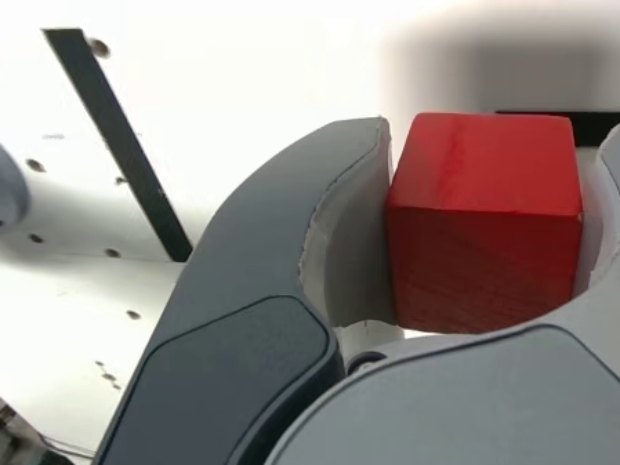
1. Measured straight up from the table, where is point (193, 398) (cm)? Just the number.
15.9
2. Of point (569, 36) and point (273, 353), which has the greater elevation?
point (273, 353)
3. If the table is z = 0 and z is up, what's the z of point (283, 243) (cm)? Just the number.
13.2
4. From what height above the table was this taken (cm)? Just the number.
18.5
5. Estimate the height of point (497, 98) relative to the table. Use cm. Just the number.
0.0
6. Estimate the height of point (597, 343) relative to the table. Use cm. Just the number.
14.9
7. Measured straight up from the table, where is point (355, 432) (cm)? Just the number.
16.2
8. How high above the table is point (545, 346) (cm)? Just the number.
15.0
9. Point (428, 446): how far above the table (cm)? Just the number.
16.3
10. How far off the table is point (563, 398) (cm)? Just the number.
15.6
